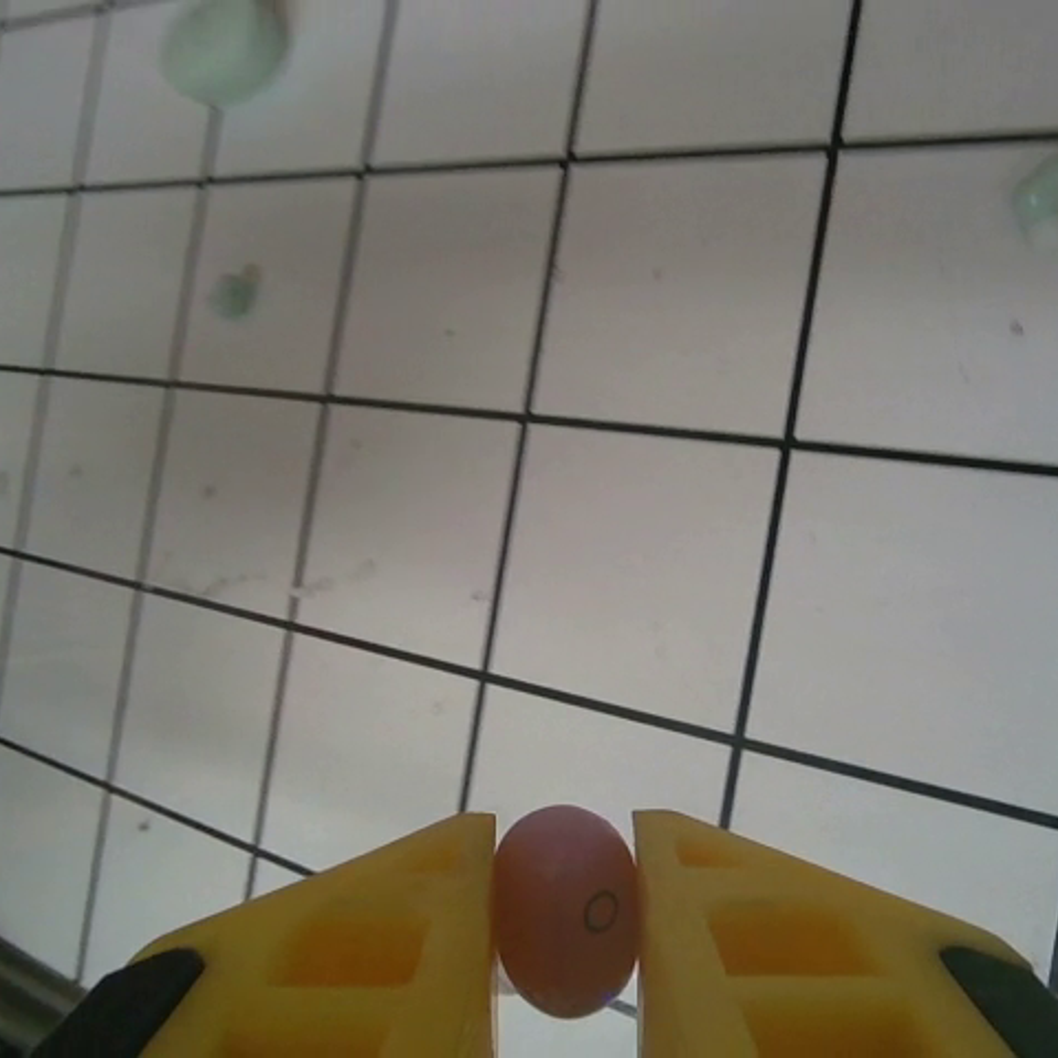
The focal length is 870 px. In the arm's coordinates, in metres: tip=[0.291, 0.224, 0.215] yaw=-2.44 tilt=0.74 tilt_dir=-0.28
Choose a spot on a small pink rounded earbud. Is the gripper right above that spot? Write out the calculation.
Small pink rounded earbud: pixel (569, 913)
Where the gripper would land: (567, 859)
Offset right in the picture: about 0.005 m
Offset up in the picture: about -0.002 m
Picture right, in the arm's axes = (cos(yaw), sin(yaw)) = (cos(-2.44), sin(-2.44)) = (-0.764, -0.645)
Picture up, in the arm's axes = (-sin(yaw), cos(yaw)) = (0.645, -0.764)
Move = offset right * picture right + offset up * picture up = 0.005 * (-0.764, -0.645) + (-0.002) * (0.645, -0.764) = (-0.005, -0.002) m
Goal = tip + move = (0.291, 0.224) + (-0.005, -0.002) = (0.286, 0.222) m
Length of the move = sqrt((-0.005)^2 + (-0.002)^2) = 0.005 m
Lined up (within 0.02 m)? 0.005 < 0.02, so yes
